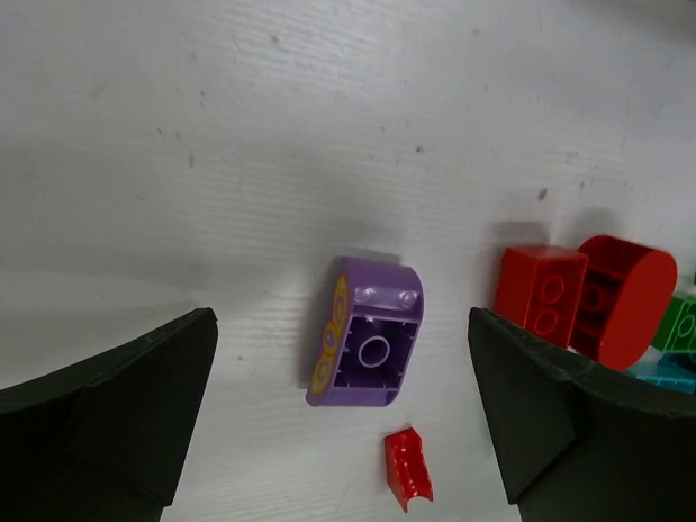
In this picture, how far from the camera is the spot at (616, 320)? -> It's about 20.2 cm away.
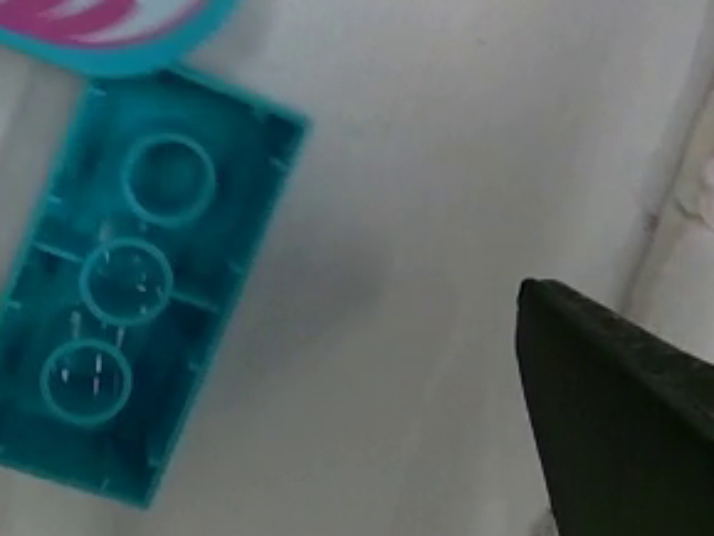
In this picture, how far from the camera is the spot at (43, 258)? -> It's about 14.5 cm away.
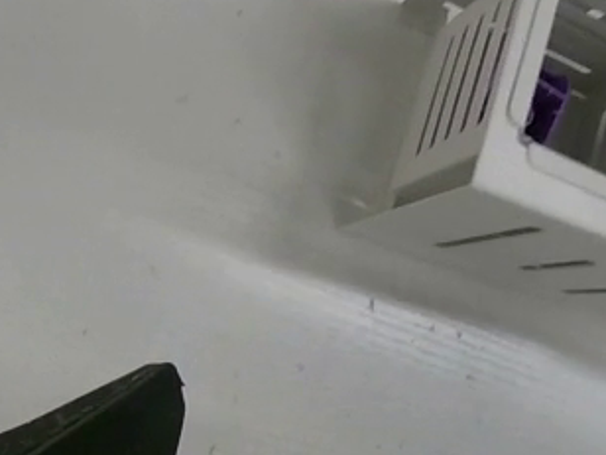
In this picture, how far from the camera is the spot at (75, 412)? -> It's about 12.1 cm away.
